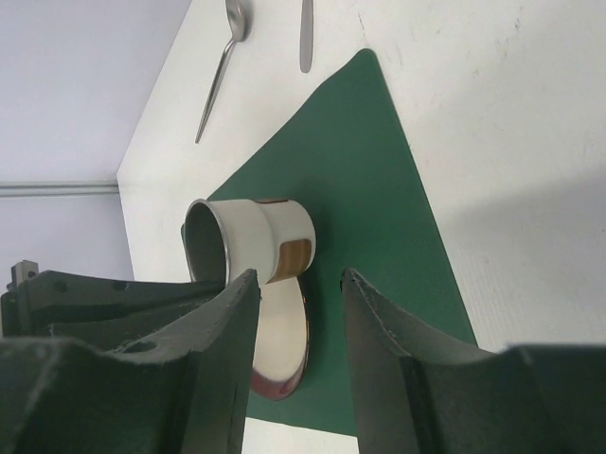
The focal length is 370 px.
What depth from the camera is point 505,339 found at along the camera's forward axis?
0.21 meters

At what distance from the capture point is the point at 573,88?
0.18 metres

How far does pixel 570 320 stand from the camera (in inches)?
7.41

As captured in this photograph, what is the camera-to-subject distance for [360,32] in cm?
28.0

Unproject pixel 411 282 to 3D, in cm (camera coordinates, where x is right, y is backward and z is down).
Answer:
(7.7, -26.4, 3.6)

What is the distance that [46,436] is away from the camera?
32mm

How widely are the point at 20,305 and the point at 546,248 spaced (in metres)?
0.28

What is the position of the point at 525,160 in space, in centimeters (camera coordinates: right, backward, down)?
(11.9, -19.8, -3.9)

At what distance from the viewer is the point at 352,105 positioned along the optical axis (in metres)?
0.29

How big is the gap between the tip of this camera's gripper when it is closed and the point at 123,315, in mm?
136

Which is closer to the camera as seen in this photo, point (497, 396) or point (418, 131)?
point (497, 396)

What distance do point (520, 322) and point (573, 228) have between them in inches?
2.34

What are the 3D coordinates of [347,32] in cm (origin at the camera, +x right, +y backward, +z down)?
(3.4, -29.0, -15.8)

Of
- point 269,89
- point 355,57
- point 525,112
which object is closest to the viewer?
point 525,112

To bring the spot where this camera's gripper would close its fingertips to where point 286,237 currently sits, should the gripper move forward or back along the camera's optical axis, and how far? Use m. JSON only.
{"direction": "forward", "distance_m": 0.131}

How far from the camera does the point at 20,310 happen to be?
7.57 inches

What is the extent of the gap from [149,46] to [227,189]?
296 millimetres

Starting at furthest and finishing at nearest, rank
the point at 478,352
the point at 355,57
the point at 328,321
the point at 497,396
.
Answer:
the point at 328,321
the point at 355,57
the point at 478,352
the point at 497,396

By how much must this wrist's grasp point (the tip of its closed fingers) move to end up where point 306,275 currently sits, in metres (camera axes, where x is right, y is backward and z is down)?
(0.004, -0.210, 0.025)

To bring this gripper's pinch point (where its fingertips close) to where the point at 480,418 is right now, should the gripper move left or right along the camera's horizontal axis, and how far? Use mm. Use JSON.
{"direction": "right", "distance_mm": 21}

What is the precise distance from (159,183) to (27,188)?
17.00 inches

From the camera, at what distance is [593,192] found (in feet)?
0.58

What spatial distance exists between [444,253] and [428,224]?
0.02 metres

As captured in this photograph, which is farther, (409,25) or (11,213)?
(11,213)

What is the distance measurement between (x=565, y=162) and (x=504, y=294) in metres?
0.08

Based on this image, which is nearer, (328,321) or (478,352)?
(478,352)

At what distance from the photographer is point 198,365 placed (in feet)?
0.21
